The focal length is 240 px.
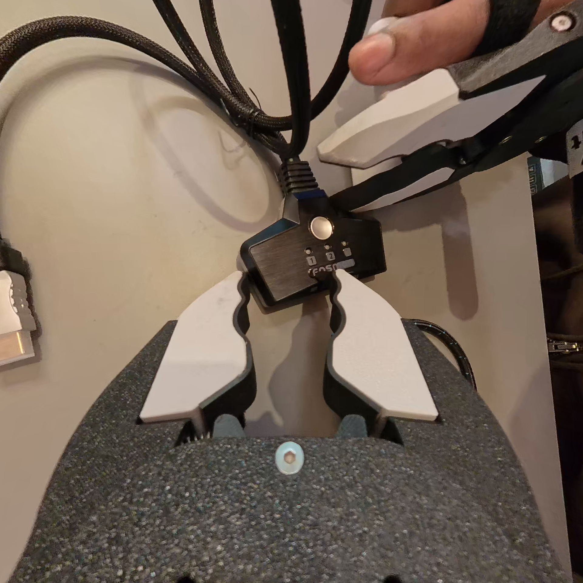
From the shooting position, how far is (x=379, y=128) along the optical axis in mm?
105

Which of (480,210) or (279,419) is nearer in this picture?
(279,419)

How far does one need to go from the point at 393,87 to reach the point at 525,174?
0.286 metres

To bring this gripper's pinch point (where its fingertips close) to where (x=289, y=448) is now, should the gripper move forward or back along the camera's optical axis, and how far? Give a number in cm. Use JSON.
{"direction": "back", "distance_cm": 9.2}

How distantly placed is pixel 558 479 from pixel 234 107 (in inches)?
15.20

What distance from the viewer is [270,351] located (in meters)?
0.145

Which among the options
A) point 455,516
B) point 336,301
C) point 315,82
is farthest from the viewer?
point 315,82

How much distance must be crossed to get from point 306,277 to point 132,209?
102 millimetres

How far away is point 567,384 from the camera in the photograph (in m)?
0.231

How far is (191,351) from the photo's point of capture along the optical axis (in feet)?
0.259

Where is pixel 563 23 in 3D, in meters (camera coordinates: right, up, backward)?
(0.096, 0.095, -0.087)

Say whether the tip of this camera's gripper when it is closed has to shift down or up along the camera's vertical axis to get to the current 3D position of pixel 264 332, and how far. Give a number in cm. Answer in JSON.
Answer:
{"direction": "down", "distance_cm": 3.4}

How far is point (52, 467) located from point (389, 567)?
0.451 feet

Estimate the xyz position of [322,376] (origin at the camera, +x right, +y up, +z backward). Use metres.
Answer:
(0.020, -0.053, -0.154)

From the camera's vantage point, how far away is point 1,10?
127mm

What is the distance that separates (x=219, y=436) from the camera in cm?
5.6

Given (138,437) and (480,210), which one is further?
(480,210)

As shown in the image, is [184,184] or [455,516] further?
[184,184]

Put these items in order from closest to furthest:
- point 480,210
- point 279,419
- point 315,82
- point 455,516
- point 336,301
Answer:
point 455,516 < point 336,301 < point 279,419 < point 315,82 < point 480,210

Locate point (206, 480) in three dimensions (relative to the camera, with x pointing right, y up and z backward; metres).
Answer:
(-0.016, -0.036, -0.047)

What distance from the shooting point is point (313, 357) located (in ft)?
0.505

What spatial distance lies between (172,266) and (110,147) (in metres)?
0.074

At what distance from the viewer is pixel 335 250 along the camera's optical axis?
149mm

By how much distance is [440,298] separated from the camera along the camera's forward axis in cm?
20.1

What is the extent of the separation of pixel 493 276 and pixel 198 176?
0.872 ft

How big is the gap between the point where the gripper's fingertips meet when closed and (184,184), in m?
0.082

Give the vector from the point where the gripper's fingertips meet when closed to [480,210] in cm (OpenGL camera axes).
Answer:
(18.7, 7.0, -9.7)
